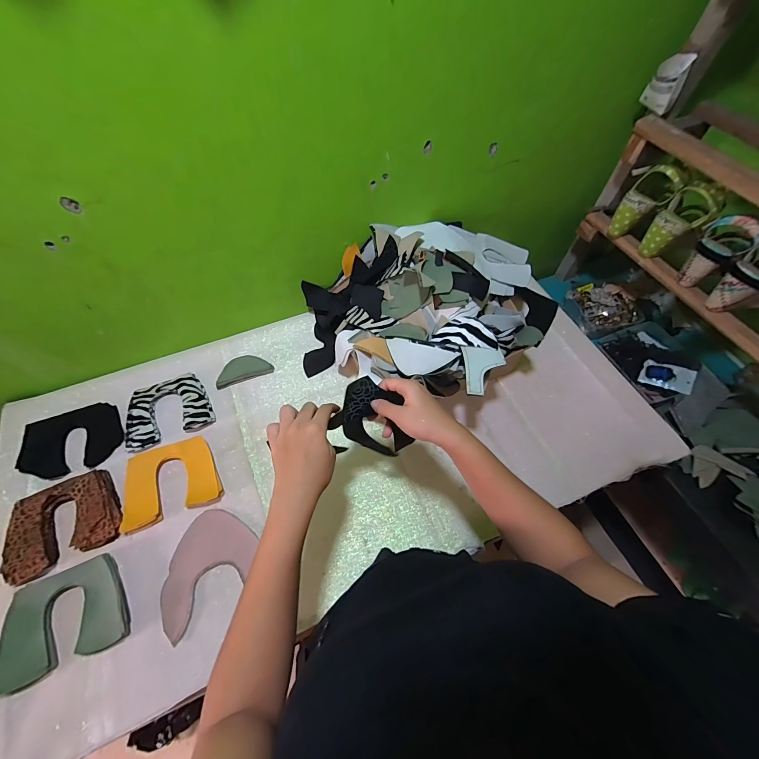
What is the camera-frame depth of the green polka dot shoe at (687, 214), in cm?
68.3
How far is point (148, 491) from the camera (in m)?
0.58
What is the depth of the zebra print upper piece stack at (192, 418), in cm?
66.0
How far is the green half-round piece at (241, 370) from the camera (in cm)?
71.6
